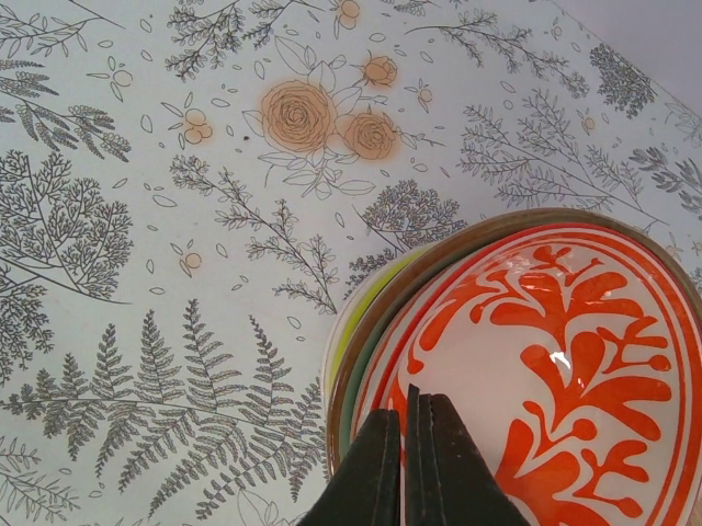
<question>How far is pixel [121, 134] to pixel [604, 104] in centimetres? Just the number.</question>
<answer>29.4</answer>
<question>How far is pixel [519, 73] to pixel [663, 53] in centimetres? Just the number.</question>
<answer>10.2</answer>
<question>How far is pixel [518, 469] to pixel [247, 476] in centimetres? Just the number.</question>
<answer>14.3</answer>
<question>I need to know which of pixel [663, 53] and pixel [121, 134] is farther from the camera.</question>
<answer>pixel [663, 53]</answer>
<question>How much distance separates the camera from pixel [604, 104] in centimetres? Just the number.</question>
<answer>30.4</answer>
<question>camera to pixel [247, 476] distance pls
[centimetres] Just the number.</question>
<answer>23.8</answer>
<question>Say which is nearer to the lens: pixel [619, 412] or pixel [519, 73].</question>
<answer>pixel [619, 412]</answer>
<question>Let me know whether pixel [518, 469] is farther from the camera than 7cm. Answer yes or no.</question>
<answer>yes</answer>
